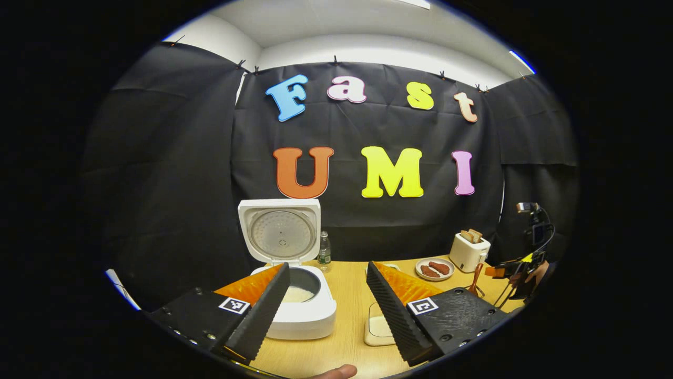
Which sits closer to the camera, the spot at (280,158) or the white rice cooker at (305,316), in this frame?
Between the spot at (280,158) and the white rice cooker at (305,316), the one that comes first in depth is the white rice cooker at (305,316).

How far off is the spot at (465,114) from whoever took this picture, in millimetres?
The depth of the spot at (465,114) is 681 mm.

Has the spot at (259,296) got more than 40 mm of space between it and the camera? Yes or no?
yes

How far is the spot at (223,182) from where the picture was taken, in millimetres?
From the viewpoint of this photo, the spot at (223,182) is 701 mm away.

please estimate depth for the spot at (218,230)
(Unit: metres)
In this image, the depth of the spot at (218,230) is roughly 0.650 m.

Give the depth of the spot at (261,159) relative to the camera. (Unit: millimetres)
The estimated depth of the spot at (261,159) from the camera is 777 mm.

